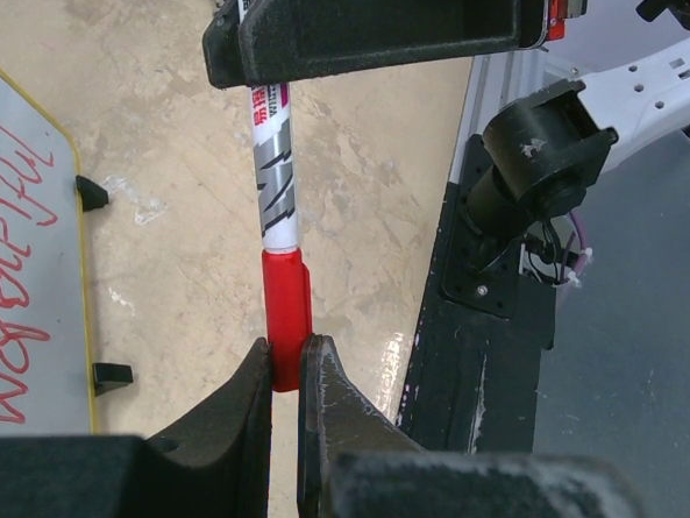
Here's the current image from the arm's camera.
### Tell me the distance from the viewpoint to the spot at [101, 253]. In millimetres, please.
Roughly 383 mm.

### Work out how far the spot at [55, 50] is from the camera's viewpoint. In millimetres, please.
Roughly 455 mm.

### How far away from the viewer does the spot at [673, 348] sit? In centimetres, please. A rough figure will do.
Roughly 48 cm.

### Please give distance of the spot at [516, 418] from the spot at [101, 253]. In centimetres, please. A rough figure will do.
Roughly 36 cm.

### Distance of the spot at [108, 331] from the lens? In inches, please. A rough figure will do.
Roughly 14 in.

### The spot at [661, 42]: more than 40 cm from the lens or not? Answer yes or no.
Yes.

